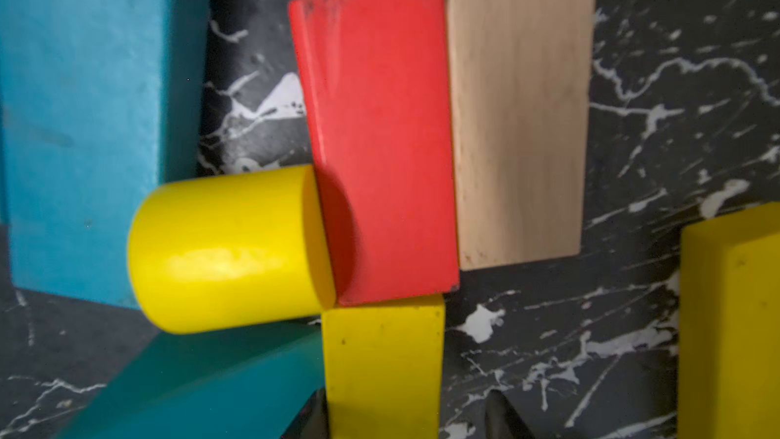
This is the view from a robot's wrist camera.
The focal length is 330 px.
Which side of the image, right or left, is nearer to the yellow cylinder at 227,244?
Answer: Left
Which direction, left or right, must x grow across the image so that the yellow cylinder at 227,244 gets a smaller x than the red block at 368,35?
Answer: Right
